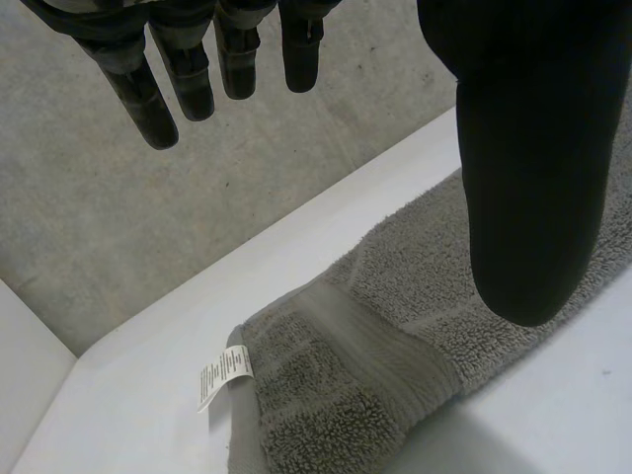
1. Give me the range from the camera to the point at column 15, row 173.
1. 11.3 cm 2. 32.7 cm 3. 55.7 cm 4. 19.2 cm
3. 55.7 cm
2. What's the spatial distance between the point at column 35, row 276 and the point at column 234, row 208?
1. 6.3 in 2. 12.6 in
2. 12.6 in
